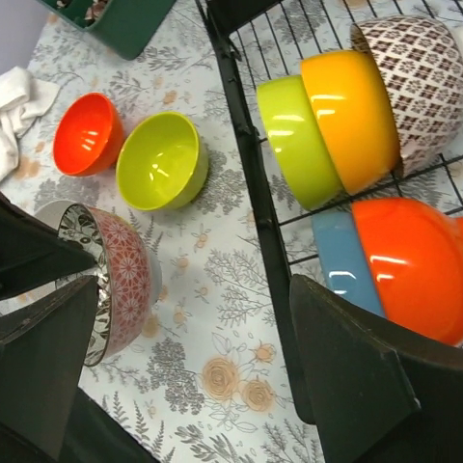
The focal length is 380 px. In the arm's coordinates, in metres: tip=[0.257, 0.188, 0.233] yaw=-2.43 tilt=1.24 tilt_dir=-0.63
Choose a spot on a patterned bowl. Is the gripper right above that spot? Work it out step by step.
Patterned bowl: at (128, 270)
Going straight down, the gripper lands at: (334, 320)
Error right in the image ≈ -0.080 m
Error up in the image ≈ 0.022 m
Image right, in the arm's axes = (cos(yaw), sin(yaw)) = (cos(-2.43), sin(-2.43)) = (-0.757, -0.653)
Image up, in the arm's axes = (-sin(yaw), cos(yaw)) = (0.653, -0.757)
Move = error right * image right + error up * image up = -0.080 * (-0.757, -0.653) + 0.022 * (0.653, -0.757) = (0.075, 0.036) m
Goal = tip + move = (0.257, 0.188) + (0.075, 0.036) = (0.332, 0.224) m
Distance to move = sqrt(0.075^2 + 0.036^2) = 0.083 m
Lined up (within 0.02 m)? 0.083 >= 0.02, so no
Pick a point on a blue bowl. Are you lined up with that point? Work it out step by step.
Blue bowl: at (346, 272)
Going straight down, the gripper lands at: (334, 320)
Error right in the image ≈ 0.038 m
Error up in the image ≈ 0.017 m
Image right, in the arm's axes = (cos(yaw), sin(yaw)) = (cos(-2.43), sin(-2.43)) = (-0.757, -0.653)
Image up, in the arm's axes = (-sin(yaw), cos(yaw)) = (0.653, -0.757)
Move = error right * image right + error up * image up = 0.038 * (-0.757, -0.653) + 0.017 * (0.653, -0.757) = (-0.018, -0.038) m
Goal = tip + move = (0.257, 0.188) + (-0.018, -0.038) = (0.239, 0.150) m
Distance to move = sqrt((-0.018)^2 + (-0.038)^2) = 0.042 m
Lined up (within 0.02 m)? 0.042 >= 0.02, so no
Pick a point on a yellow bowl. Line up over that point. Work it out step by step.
Yellow bowl: at (162, 166)
Going straight down, the gripper lands at: (334, 320)
Error right in the image ≈ -0.178 m
Error up in the image ≈ 0.187 m
Image right, in the arm's axes = (cos(yaw), sin(yaw)) = (cos(-2.43), sin(-2.43)) = (-0.757, -0.653)
Image up, in the arm's axes = (-sin(yaw), cos(yaw)) = (0.653, -0.757)
Move = error right * image right + error up * image up = -0.178 * (-0.757, -0.653) + 0.187 * (0.653, -0.757) = (0.257, -0.025) m
Goal = tip + move = (0.257, 0.188) + (0.257, -0.025) = (0.514, 0.163) m
Distance to move = sqrt(0.257^2 + (-0.025)^2) = 0.258 m
Lined up before moving (within 0.02 m)? 0.258 >= 0.02, so no
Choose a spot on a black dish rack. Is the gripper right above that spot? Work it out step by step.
Black dish rack: at (241, 50)
Going straight down, the gripper lands at: (334, 320)
Error right in the image ≈ -0.072 m
Error up in the image ≈ 0.312 m
Image right, in the arm's axes = (cos(yaw), sin(yaw)) = (cos(-2.43), sin(-2.43)) = (-0.757, -0.653)
Image up, in the arm's axes = (-sin(yaw), cos(yaw)) = (0.653, -0.757)
Move = error right * image right + error up * image up = -0.072 * (-0.757, -0.653) + 0.312 * (0.653, -0.757) = (0.258, -0.189) m
Goal = tip + move = (0.257, 0.188) + (0.258, -0.189) = (0.515, -0.001) m
Distance to move = sqrt(0.258^2 + (-0.189)^2) = 0.320 m
Lined up (within 0.02 m)? 0.320 >= 0.02, so no
